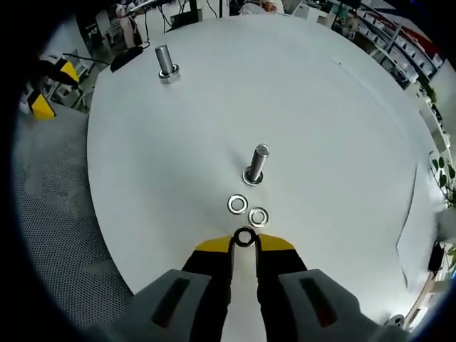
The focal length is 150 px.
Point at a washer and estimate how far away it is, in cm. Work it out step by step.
Pixel: (235, 197)
Edge pixels: (227, 204), (247, 204)
Size in the image = 247 − 227 = 20 px
Real size ≈ 1.9 cm
Depth = focal length × real size ÷ size in the image = 150 × 1.9 ÷ 20 = 14.2 cm
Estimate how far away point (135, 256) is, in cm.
11.6
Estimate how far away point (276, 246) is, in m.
0.082
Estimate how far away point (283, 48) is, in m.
0.254
